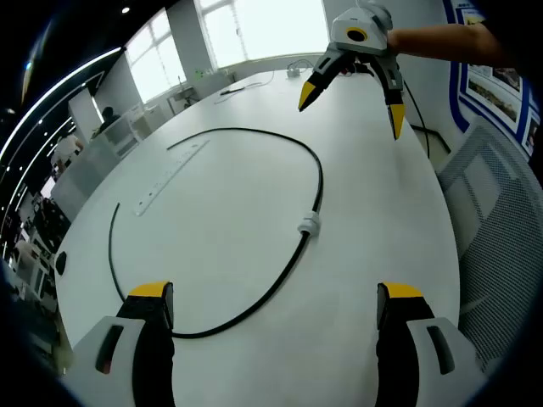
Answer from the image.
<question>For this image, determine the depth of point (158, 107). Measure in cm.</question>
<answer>244 cm</answer>
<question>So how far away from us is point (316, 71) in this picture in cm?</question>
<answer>22 cm</answer>
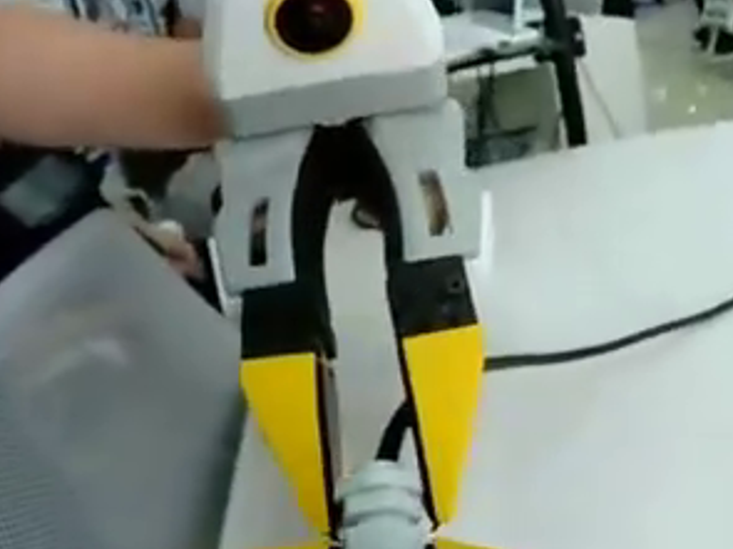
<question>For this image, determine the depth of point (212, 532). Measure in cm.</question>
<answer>27 cm</answer>
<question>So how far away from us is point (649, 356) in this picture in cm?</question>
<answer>29 cm</answer>
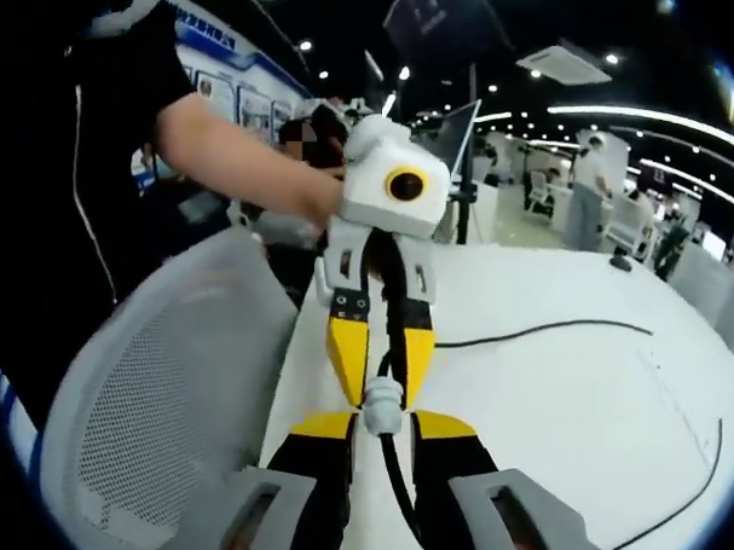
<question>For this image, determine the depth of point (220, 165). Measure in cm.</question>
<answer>24 cm</answer>
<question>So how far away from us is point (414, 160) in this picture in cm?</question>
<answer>16 cm</answer>
